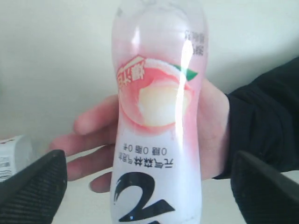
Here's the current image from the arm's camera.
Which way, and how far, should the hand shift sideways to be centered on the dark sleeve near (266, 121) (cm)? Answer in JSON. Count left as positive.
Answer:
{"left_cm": -9.6}
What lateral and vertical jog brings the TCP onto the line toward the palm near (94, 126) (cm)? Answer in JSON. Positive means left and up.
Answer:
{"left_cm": 4.0, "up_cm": 0.1}
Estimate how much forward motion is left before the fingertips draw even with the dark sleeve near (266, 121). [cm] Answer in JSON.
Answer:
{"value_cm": 7.2}
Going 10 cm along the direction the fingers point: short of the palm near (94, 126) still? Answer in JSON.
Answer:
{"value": false}
